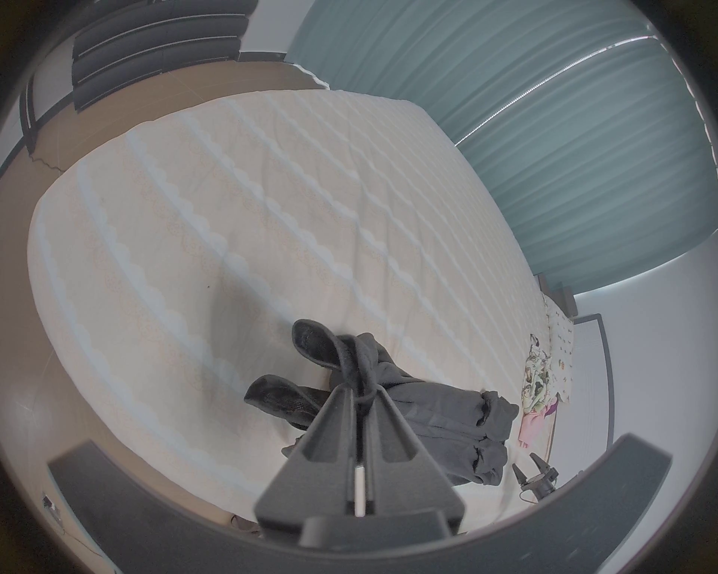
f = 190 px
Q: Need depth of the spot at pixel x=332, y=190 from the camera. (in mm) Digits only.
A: 262
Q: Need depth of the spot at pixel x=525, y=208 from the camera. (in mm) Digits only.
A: 1104
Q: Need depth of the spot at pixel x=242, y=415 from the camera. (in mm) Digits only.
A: 131
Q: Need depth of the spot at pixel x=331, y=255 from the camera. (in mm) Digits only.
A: 227
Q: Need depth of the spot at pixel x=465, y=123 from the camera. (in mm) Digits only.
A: 937
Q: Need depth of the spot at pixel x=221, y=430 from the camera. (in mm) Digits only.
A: 118
